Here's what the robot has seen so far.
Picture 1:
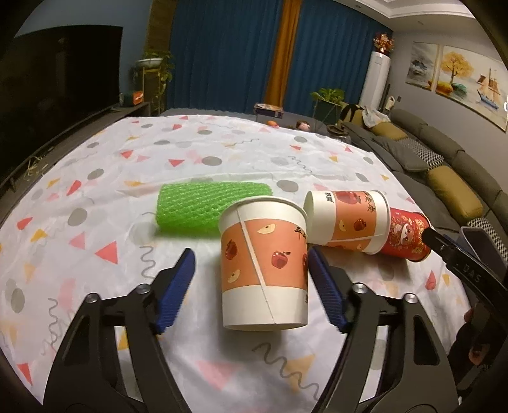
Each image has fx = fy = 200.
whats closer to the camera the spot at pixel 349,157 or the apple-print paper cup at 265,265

the apple-print paper cup at 265,265

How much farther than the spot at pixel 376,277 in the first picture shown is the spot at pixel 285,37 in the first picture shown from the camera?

194.5 cm

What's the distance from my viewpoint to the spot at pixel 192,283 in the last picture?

14.2 cm

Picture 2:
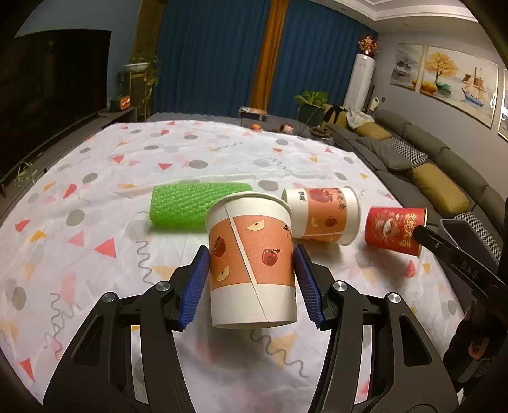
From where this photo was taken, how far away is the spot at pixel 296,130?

123.8 cm

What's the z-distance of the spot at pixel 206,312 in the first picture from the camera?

12.5 cm

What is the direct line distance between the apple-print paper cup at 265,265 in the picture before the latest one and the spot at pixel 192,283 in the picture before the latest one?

7.5 cm

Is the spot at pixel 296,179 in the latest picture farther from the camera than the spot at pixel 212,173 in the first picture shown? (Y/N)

Y

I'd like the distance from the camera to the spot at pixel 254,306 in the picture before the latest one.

9.0 cm

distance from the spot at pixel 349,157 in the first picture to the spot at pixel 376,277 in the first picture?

32.2 cm

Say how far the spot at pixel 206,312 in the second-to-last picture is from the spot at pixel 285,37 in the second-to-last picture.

329.6 cm

